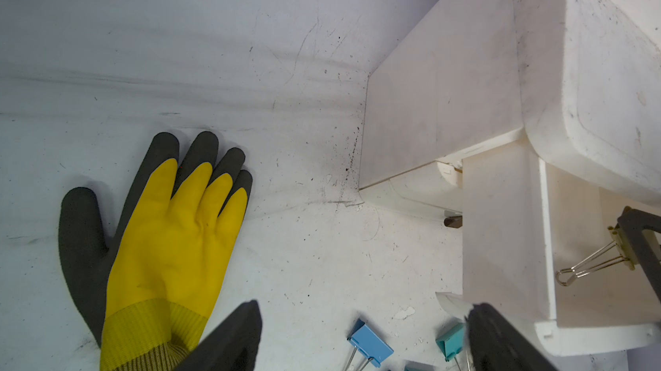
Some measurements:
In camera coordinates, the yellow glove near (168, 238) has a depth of 23 centimeters.
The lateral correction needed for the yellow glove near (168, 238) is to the left.
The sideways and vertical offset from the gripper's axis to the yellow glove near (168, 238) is 18 centimeters left and 7 centimeters down.
